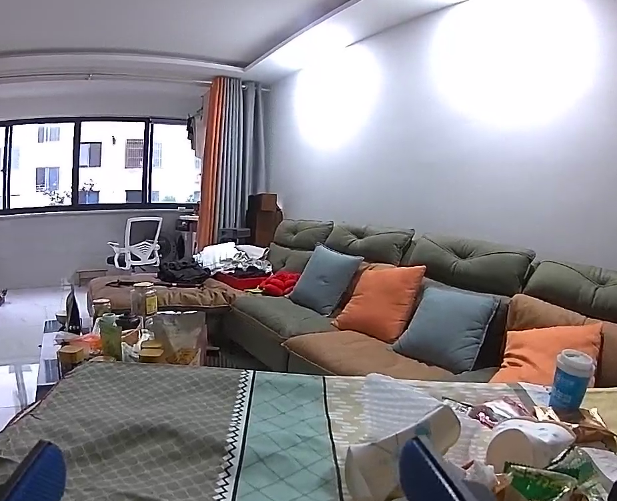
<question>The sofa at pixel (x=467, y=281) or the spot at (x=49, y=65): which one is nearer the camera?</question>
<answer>The sofa at pixel (x=467, y=281)</answer>
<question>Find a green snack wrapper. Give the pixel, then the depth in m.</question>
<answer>(x=541, y=481), 0.21m</answer>
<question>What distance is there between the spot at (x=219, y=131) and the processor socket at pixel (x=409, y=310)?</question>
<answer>I don't see any processor socket in this image.</answer>
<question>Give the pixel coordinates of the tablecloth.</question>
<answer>(x=115, y=481)</answer>
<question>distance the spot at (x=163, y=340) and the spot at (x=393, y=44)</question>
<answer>2.51m</answer>
